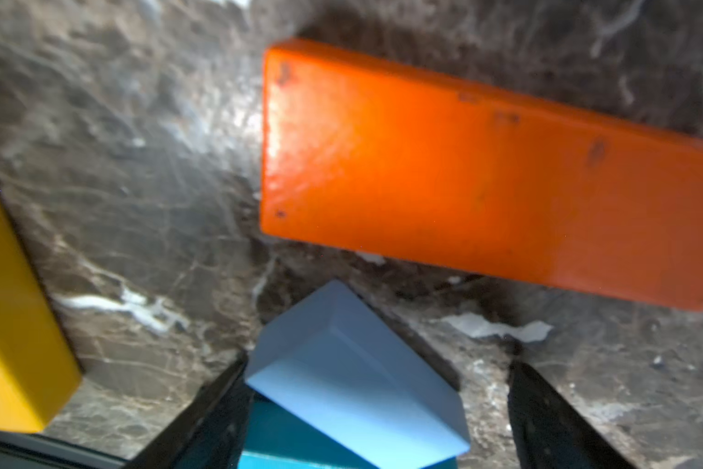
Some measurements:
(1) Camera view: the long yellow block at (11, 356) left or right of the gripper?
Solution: Left
